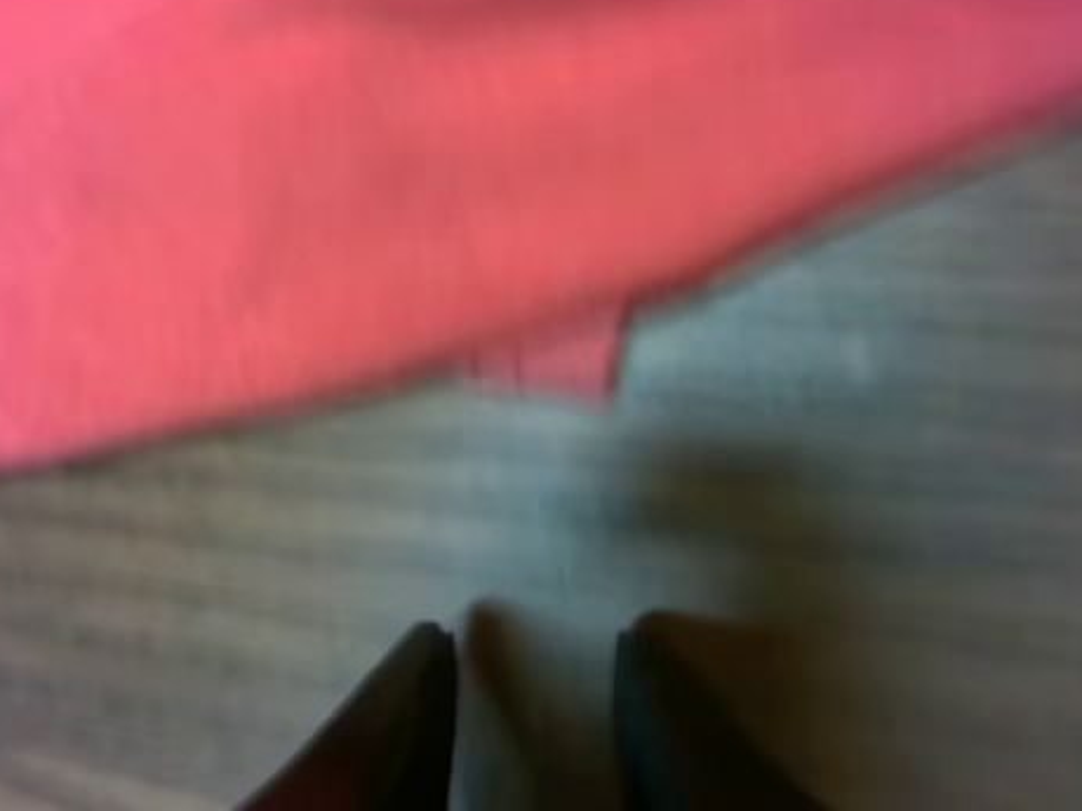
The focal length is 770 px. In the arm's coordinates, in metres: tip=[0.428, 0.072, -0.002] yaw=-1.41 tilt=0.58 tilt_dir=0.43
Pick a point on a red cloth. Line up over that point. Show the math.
Red cloth: at (191, 191)
Spot straight below the gripper: (540, 651)
Error right in the image ≈ -0.058 m
Error up in the image ≈ 0.068 m
Image right, in the arm's axes = (cos(yaw), sin(yaw)) = (cos(-1.41), sin(-1.41)) = (0.160, -0.987)
Image up, in the arm's axes = (-sin(yaw), cos(yaw)) = (0.987, 0.160)
Move = error right × image right + error up × image up = -0.058 × (0.160, -0.987) + 0.068 × (0.987, 0.160) = (0.058, 0.068) m
Target = tip + move = (0.428, 0.072) + (0.058, 0.068) = (0.486, 0.140) m
Length of the move = √(0.058² + 0.068²) = 0.089 m
Lined up to begin with (within 0.02 m)? 0.089 ≥ 0.02, so no
